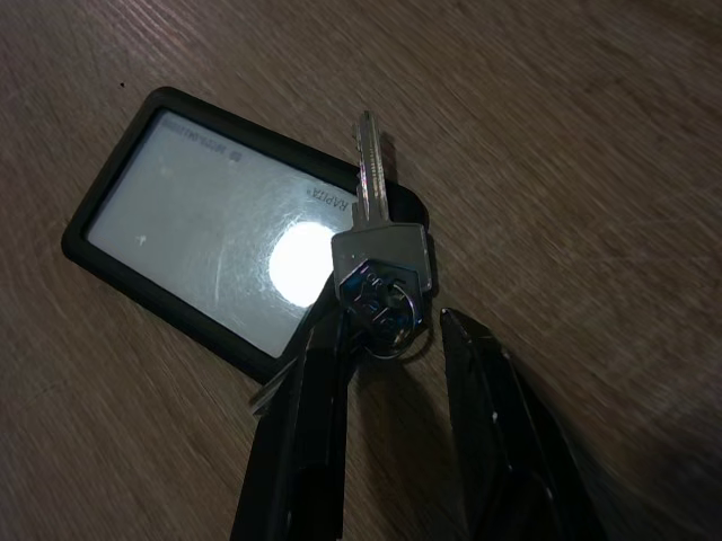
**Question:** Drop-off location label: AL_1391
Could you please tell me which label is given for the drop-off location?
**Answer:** The drop-off location label is AL_1391.

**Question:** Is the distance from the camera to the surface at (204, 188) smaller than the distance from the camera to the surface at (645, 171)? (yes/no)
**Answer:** no

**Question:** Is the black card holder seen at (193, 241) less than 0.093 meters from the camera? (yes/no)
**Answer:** no

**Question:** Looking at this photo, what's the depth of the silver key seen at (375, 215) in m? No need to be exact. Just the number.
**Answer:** 0.12

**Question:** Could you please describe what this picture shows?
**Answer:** Two dark gripper fingers are positioned around a bunch of metal keys that lies partly over a black-framed, clear-fronted card holder on a brown wood-grain surface.

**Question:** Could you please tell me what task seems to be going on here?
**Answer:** The gripper seems to be picking up or putting down a bunch of keys.

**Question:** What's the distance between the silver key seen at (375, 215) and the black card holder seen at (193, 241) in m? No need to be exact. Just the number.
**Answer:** 0.06

